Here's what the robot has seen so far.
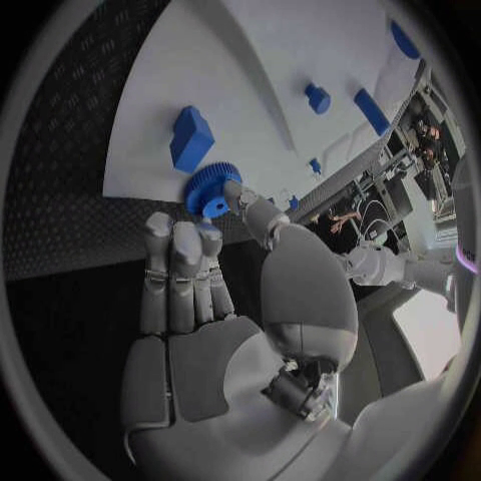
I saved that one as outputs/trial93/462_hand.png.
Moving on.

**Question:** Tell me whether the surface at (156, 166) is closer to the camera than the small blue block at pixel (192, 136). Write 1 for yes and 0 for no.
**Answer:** 0

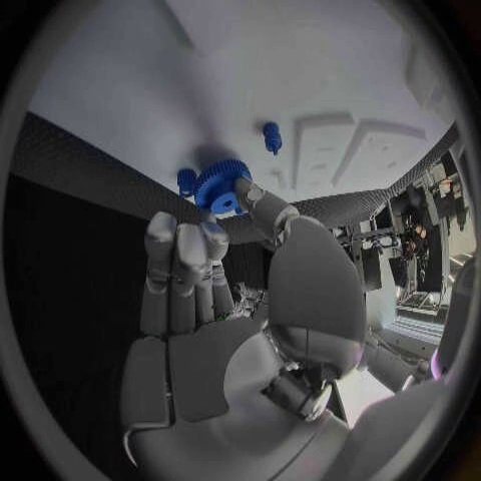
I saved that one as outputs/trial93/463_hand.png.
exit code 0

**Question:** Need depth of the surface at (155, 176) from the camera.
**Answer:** 13.3 cm.

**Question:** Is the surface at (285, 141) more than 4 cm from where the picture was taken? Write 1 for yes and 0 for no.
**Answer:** 1

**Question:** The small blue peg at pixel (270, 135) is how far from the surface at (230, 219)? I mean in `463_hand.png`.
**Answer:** 23.2 cm.

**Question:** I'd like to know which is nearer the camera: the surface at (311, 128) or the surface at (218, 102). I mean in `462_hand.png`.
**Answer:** The surface at (218, 102).

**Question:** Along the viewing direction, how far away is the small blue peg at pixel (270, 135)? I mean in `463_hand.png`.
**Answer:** 8.9 cm.

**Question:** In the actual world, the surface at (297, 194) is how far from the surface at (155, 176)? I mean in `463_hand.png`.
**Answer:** 21.4 cm.

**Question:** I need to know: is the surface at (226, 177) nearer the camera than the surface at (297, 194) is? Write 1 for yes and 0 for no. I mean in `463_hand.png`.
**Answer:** 1

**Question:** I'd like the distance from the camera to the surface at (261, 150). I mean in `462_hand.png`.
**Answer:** 12.0 cm.

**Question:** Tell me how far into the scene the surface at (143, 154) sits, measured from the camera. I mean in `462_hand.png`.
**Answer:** 6.8 cm.

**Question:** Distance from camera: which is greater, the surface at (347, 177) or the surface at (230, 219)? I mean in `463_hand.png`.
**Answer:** The surface at (230, 219).

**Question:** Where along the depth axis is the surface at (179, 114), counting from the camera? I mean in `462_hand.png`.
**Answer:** 6.1 cm.

